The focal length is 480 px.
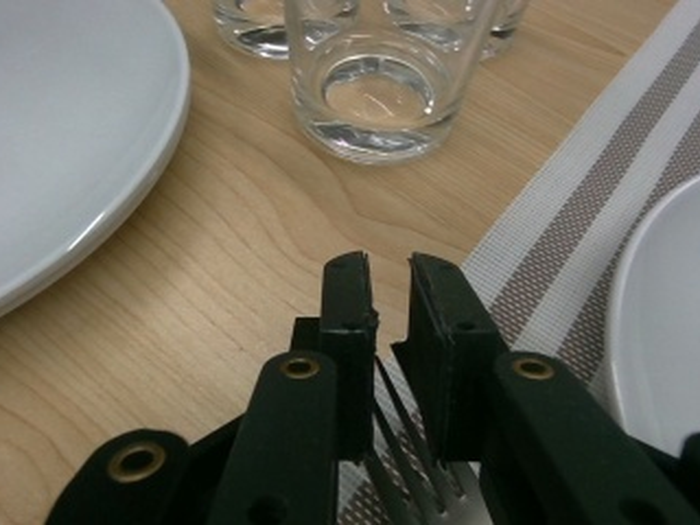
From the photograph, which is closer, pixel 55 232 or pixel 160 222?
pixel 55 232

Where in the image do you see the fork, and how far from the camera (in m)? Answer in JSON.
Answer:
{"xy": [410, 460], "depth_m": 0.099}

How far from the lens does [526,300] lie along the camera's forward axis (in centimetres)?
14.6

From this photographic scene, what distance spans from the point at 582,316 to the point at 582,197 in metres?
0.050

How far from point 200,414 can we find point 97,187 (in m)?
0.071

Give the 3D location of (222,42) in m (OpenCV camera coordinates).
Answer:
(-0.057, -0.098, 0.209)

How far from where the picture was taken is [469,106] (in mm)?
196

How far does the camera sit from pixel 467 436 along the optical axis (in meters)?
0.079

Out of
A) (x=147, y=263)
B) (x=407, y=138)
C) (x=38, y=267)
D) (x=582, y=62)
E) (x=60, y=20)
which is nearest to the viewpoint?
(x=38, y=267)

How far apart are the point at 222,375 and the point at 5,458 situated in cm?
5.4

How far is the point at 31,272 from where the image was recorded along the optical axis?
113 mm

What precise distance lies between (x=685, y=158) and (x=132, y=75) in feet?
0.700

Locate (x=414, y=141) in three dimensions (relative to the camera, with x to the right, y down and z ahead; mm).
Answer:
(23, -43, 168)

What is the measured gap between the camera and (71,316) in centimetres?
13.4

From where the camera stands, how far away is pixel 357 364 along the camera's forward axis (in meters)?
0.077

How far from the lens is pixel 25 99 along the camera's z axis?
0.560ft

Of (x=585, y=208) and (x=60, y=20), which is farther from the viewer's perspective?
(x=60, y=20)

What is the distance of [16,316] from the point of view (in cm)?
13.3
